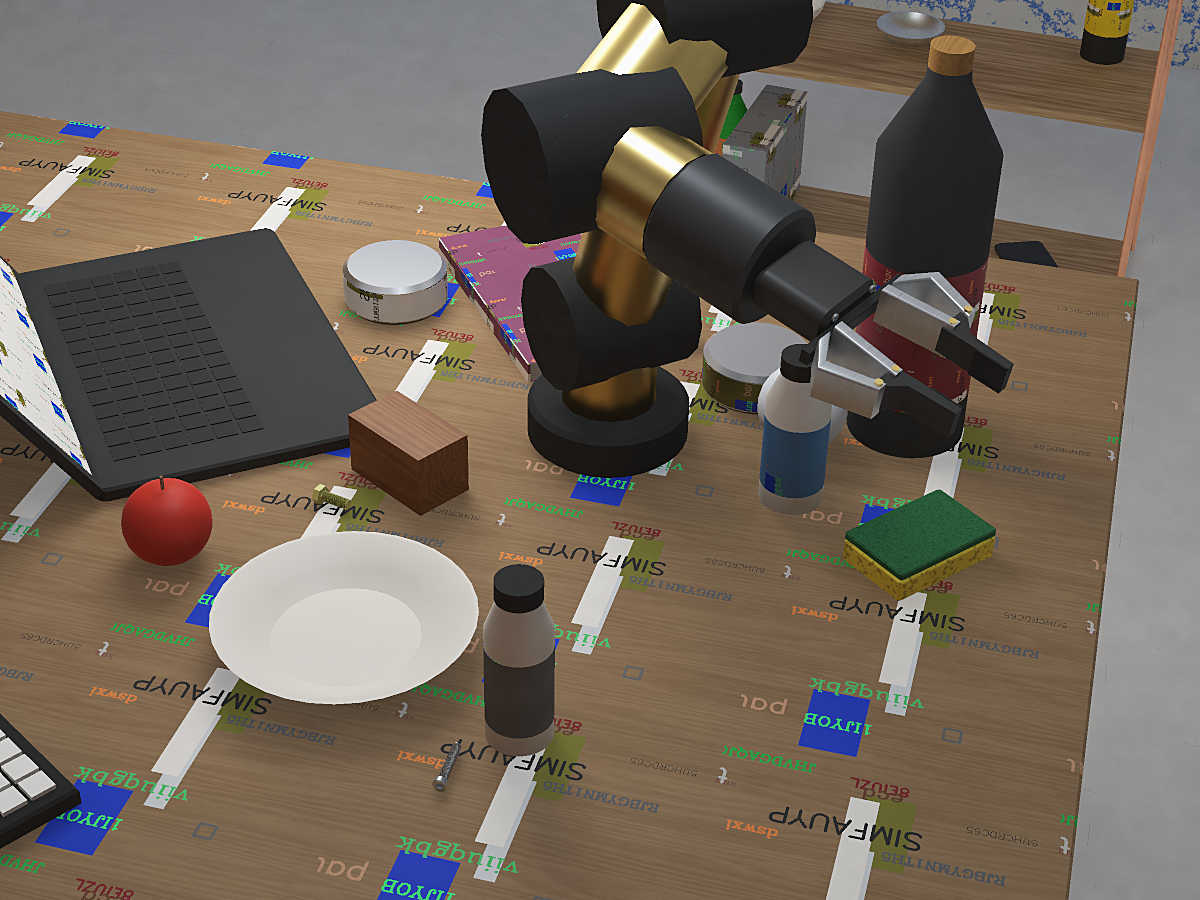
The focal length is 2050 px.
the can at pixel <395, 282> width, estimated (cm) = 8
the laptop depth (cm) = 159
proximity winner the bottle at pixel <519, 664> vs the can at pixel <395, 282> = bottle
